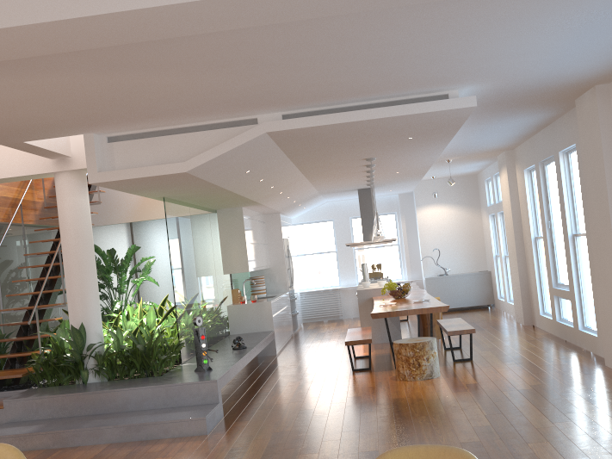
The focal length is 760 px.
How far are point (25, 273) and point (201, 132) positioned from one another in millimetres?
4809

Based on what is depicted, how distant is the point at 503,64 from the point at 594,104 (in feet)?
6.05

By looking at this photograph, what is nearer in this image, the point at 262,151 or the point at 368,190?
the point at 262,151

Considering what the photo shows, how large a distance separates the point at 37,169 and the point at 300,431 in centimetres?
395

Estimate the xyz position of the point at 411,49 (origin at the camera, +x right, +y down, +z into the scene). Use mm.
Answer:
(692, -1185, 5067)

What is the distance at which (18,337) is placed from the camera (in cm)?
883

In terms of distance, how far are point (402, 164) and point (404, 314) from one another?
2585 millimetres

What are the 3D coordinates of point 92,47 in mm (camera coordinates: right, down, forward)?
(-1112, -945, 3987)

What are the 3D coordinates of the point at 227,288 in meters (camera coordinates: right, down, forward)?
(-1.21, 0.92, 11.74)

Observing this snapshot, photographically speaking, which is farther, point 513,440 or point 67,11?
point 513,440

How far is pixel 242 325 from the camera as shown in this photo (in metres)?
11.4

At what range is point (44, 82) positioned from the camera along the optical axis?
16.0 feet

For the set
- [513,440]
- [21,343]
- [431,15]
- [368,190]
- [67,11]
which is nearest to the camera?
[67,11]

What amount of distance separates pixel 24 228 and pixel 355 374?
503cm

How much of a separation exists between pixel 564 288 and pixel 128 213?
6689 millimetres

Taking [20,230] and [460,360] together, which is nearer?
[460,360]

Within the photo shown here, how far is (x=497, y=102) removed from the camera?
7.47 meters

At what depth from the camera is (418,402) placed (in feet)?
22.6

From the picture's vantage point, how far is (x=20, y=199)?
10.2m

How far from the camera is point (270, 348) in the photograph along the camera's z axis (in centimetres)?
1140

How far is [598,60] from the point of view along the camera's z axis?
6.06 m

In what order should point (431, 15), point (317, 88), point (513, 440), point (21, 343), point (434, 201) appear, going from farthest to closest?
point (434, 201) > point (21, 343) > point (317, 88) > point (513, 440) > point (431, 15)

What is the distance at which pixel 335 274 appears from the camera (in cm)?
1654
